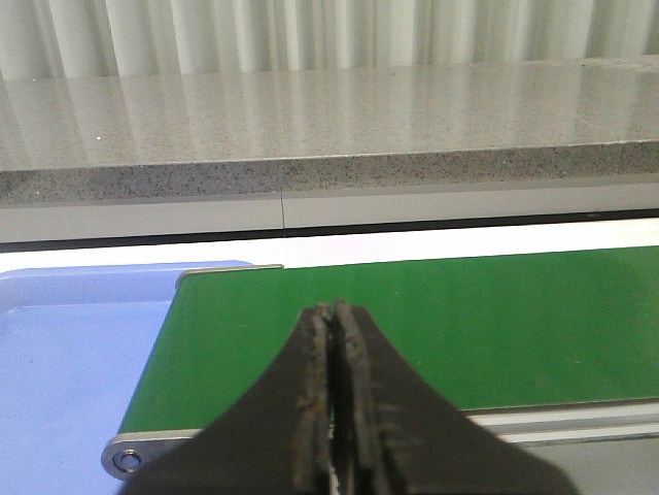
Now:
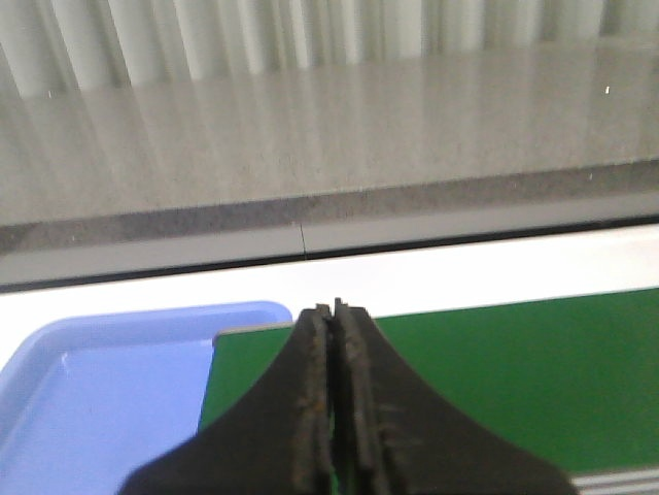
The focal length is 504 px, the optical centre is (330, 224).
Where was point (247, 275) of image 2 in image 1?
[221, 244]
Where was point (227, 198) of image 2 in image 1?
[205, 159]
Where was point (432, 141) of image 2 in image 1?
[421, 124]
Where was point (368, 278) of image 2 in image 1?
[348, 250]
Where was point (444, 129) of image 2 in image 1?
[433, 116]
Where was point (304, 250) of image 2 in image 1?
[283, 225]
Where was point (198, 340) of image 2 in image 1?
[162, 298]
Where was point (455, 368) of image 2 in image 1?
[438, 310]
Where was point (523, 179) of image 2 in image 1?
[512, 157]
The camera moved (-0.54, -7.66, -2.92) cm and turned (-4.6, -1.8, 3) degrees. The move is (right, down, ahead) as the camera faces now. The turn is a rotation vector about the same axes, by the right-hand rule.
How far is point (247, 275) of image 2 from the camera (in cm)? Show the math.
Same point in image 1: (221, 244)
Lens distortion: small
With the camera's turn undone = (221, 244) rotated by (4.6, 1.8, -3) degrees = (238, 209)
Disparity in y = 209 − 275 = -66 px
Pixels from centre = 209 − 224 = -15 px
Depth = (focal length × move down − pixels from centre × move ahead) ÷ disparity = (504 × (-7.66) − (-15) × (-2.92)) ÷ (-66) = (-3860.64 − 43.8) ÷ (-66) = -3904.44 ÷ (-66) = 59.2 cm
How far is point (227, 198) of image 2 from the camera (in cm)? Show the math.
Same point in image 1: (205, 159)
Lens distortion: small
With the camera's turn undone = (205, 159) rotated by (4.6, 1.8, -3) degrees = (216, 124)
Disparity in y = 124 − 198 = -74 px
Pixels from centre = 124 − 224 = -100 px
Depth = (focal length × move down − pixels from centre × move ahead) ÷ disparity = (504 × (-7.66) − (-100) × (-2.92)) ÷ (-74) = (-3860.64 − 292) ÷ (-74) = -4152.64 ÷ (-74) = 56.1 cm
